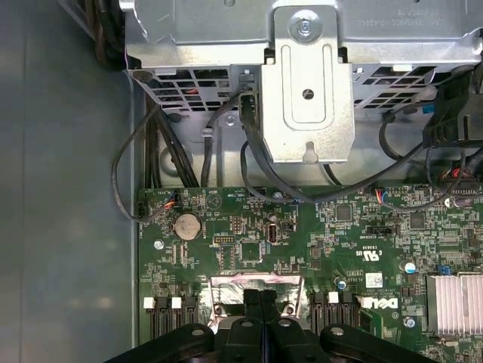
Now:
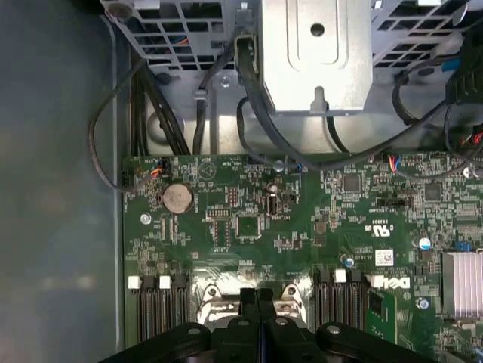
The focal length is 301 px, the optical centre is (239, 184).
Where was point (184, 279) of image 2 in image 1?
[193, 299]
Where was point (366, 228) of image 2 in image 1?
[357, 253]
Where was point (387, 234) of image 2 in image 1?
[376, 258]
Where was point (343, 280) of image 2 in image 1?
[336, 301]
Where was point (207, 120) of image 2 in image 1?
[214, 154]
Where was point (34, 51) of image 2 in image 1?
[73, 115]
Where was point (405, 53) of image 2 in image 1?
[389, 98]
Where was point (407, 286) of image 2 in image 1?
[395, 306]
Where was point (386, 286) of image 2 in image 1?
[375, 307]
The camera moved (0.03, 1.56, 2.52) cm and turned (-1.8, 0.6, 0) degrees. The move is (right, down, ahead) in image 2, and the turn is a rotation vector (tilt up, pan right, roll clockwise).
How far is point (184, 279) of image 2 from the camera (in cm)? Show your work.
Same point in image 1: (193, 299)
Lens distortion: small
With the camera's turn undone = (193, 299) rotated by (1.8, -0.6, 0) degrees = (190, 288)
Disparity in y = 288 - 279 = 9 px, too small to triangulate
Depth ~ 20.1 cm
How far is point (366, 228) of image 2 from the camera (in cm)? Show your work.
Same point in image 1: (357, 253)
Lens distortion: small
With the camera's turn undone = (357, 253) rotated by (1.8, -0.6, 0) degrees = (353, 243)
Disparity in y = 243 - 228 = 15 px
Pixels from centre = 243 - 184 = 59 px
Depth = (focal length * move down - pixels from centre * move ahead) / disparity = (301 * 1.56 - 59 * 2.52) / 15 = (469.56 - 148.68) / 15 = 320.88 / 15 = 21.4 cm
